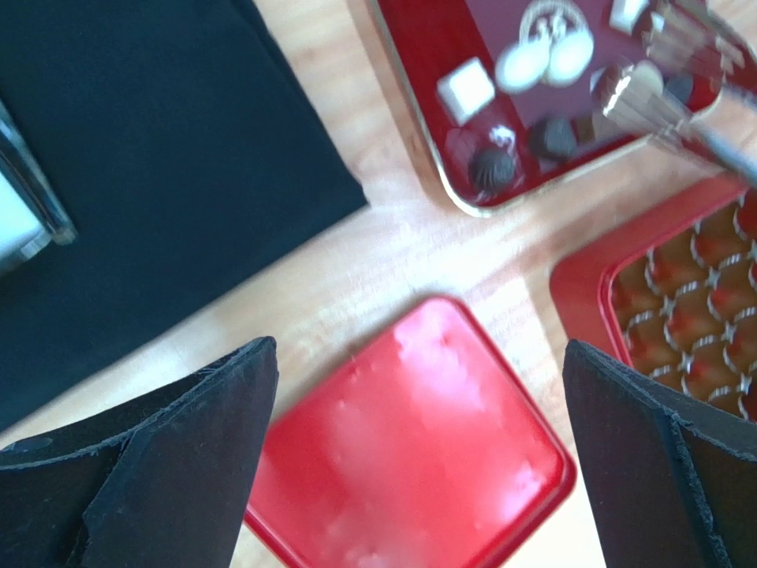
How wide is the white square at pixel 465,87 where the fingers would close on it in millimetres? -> About 31 mm.
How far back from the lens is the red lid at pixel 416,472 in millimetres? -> Depth: 343 mm.
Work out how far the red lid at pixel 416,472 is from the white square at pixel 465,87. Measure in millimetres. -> Roughly 249 mm.
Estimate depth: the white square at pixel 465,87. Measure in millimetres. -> 310 mm, roughly.
